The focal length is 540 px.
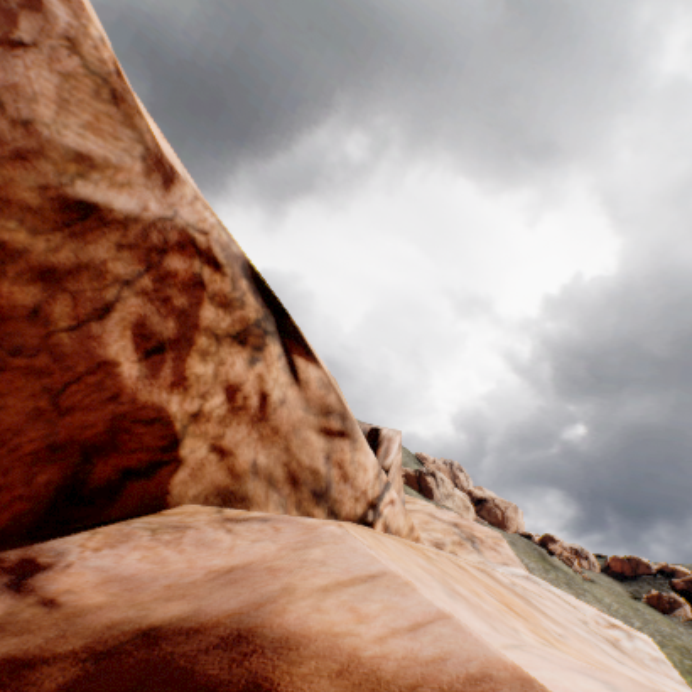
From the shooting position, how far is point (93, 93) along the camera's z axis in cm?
694

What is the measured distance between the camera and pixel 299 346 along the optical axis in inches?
329

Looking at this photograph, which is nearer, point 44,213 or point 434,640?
point 434,640

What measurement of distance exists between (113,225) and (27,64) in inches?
72.5

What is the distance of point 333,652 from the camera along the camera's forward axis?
8.87 ft

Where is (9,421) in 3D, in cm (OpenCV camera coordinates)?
(-347, 83, 584)

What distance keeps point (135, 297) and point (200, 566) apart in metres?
3.42

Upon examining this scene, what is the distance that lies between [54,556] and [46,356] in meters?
2.10

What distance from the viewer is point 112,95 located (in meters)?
7.07

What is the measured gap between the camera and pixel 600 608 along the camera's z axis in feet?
233

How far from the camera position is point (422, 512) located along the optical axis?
27308mm

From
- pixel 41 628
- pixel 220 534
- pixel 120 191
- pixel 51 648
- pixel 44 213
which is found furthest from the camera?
pixel 120 191

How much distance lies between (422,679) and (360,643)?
0.49 metres

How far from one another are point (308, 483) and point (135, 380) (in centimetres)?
279

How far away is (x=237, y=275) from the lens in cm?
777

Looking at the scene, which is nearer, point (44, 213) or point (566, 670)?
point (566, 670)

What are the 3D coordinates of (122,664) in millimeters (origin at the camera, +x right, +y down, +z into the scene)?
(-1248, 1793, 2904)

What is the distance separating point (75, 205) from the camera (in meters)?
6.39

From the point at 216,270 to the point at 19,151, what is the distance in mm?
2350

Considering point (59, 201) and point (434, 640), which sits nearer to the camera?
point (434, 640)

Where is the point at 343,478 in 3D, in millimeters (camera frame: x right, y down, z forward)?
(-22, 2144, 8377)

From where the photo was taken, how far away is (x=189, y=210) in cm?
732

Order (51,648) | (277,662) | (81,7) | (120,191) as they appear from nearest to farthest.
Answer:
(277,662), (51,648), (120,191), (81,7)
